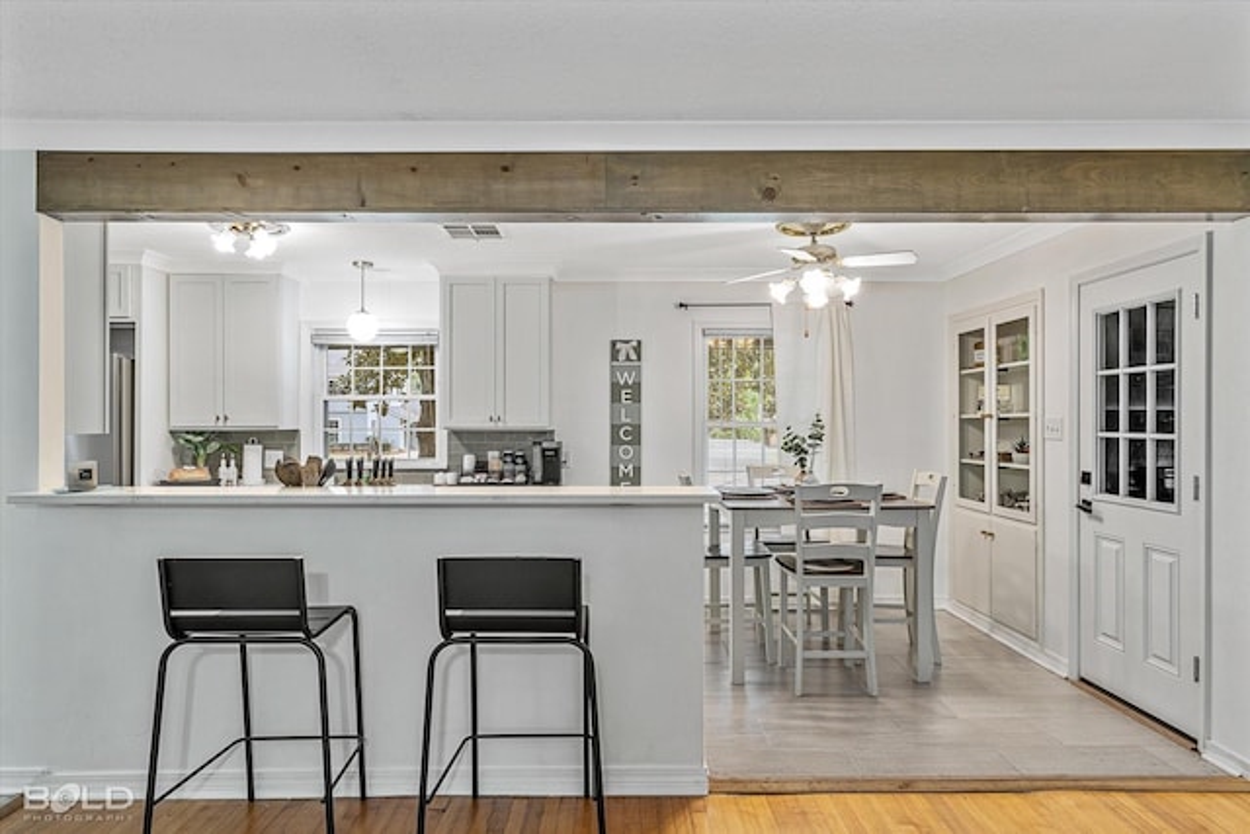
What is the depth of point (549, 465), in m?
6.336
